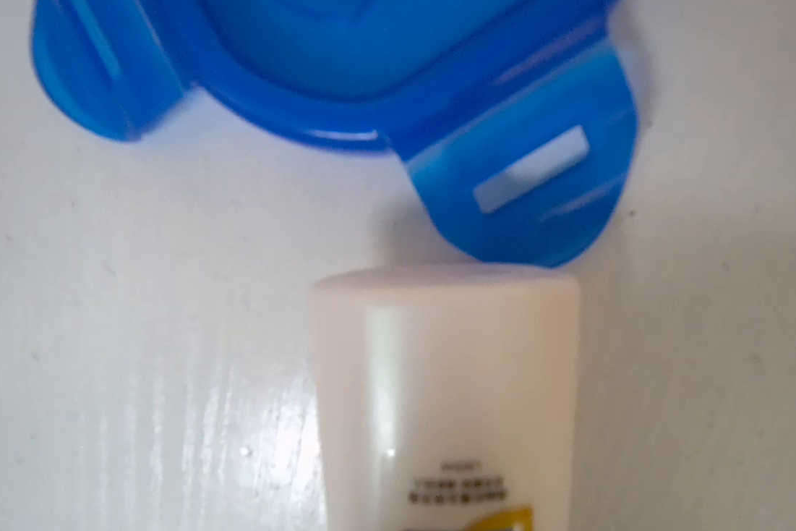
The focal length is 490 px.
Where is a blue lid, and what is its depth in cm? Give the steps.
Position in the image: (413, 34)
Edge pixels: (45, 88), (627, 88)
Size in the image = 627 - 45 = 582 px
Actual size ≈ 9.6 cm
Distance = focal length * actual size / size in the image = 490 * 9.6 / 582 = 8.1 cm
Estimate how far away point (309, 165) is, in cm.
8.6
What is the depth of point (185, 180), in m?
0.088
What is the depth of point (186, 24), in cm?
7.6
